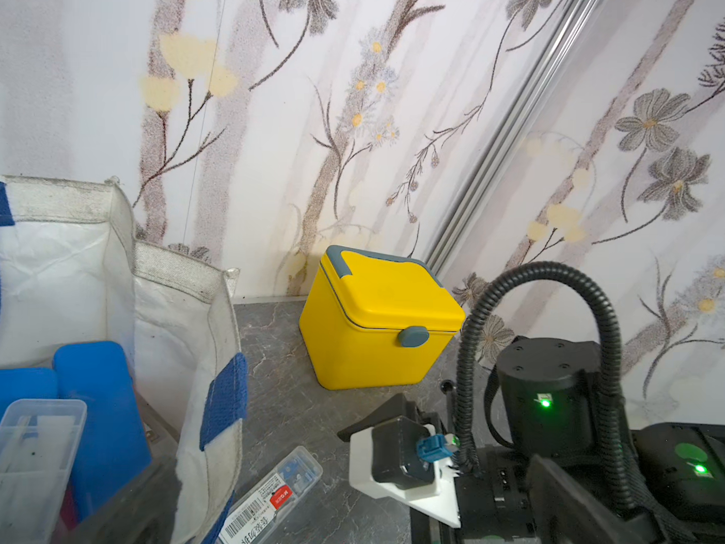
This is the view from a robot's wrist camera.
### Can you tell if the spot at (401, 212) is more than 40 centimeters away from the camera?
Yes

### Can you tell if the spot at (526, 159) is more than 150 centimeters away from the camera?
No

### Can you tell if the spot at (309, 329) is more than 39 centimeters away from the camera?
Yes

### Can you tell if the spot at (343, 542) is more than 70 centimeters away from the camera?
No

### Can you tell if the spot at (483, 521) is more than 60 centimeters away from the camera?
No

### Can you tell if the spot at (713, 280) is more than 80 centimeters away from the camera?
No

